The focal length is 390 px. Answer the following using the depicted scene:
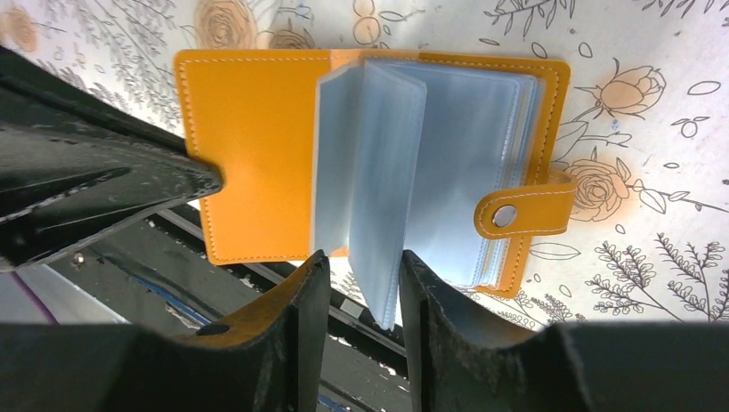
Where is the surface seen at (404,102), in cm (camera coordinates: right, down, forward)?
(1.3, -3.4, 12.9)

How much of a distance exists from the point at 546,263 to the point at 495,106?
0.249 feet

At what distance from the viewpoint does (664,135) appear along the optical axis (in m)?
0.138

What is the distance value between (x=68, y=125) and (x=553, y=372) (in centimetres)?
15.3

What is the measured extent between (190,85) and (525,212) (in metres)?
0.135

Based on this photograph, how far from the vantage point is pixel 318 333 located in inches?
4.30

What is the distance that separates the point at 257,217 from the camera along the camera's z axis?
0.178 meters

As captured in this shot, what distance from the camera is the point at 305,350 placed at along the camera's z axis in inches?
3.48

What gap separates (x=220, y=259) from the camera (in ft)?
0.616

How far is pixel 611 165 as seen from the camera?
0.148 m

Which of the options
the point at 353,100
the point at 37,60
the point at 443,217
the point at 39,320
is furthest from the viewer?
the point at 39,320

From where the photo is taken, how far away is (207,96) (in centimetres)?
14.7

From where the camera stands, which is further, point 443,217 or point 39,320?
point 39,320

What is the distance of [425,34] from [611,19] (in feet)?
0.218

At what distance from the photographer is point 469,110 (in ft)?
0.490

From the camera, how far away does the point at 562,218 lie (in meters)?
0.146

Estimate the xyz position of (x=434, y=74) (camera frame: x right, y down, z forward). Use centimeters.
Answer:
(2.7, -5.0, 14.7)

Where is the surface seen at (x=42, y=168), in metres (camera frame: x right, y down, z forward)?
(-0.110, -0.013, 0.131)

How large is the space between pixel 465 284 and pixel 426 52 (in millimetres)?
104

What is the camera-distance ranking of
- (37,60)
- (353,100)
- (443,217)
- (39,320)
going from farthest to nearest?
(39,320) > (37,60) > (443,217) > (353,100)

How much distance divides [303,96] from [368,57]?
31 millimetres

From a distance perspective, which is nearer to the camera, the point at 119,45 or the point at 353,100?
the point at 353,100

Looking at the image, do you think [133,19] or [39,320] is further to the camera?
[39,320]
